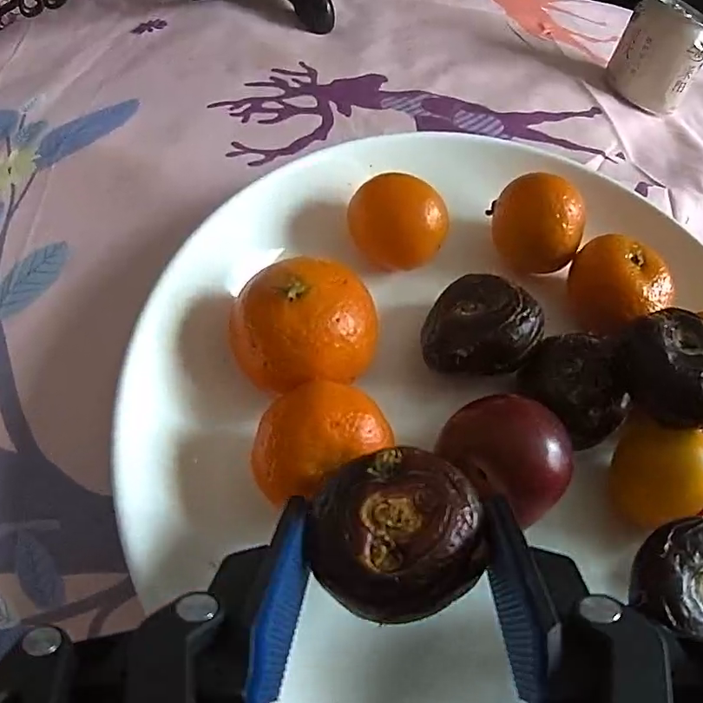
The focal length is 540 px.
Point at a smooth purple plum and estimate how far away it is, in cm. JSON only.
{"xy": [517, 454], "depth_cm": 13.4}
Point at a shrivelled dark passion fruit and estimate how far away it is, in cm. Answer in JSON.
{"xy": [396, 532], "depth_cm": 10.7}
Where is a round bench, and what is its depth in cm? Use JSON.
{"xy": [66, 108], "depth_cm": 23.1}
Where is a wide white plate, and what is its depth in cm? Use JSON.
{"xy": [188, 306], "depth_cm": 15.3}
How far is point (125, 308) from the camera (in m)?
0.18
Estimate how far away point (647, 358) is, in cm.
14.9
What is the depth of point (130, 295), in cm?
18.1
